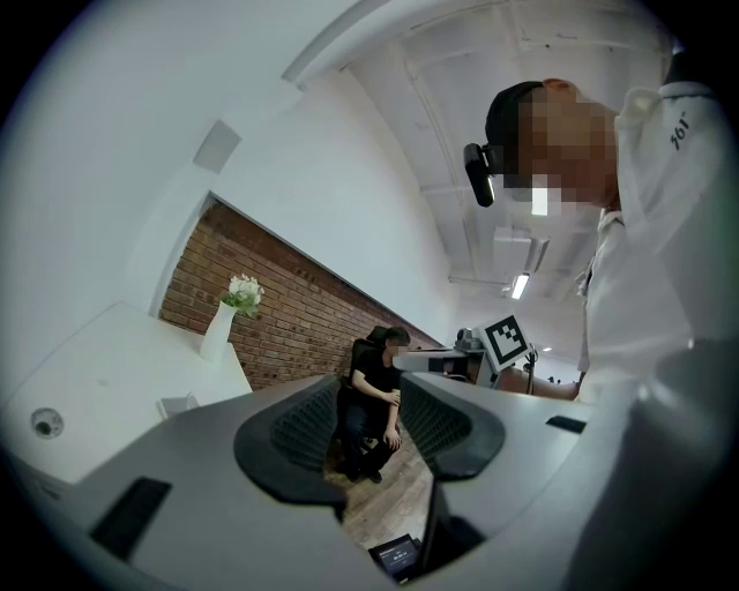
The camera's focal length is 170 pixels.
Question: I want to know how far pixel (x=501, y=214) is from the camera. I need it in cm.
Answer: 208.2 centimetres

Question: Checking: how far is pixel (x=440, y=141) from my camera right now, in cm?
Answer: 143.7 centimetres

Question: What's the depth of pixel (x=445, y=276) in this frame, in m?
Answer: 3.330 metres

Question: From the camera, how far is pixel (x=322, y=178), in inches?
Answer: 40.1 inches

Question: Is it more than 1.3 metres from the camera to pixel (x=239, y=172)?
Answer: No

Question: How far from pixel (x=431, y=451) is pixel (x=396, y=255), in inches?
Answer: 73.3 inches

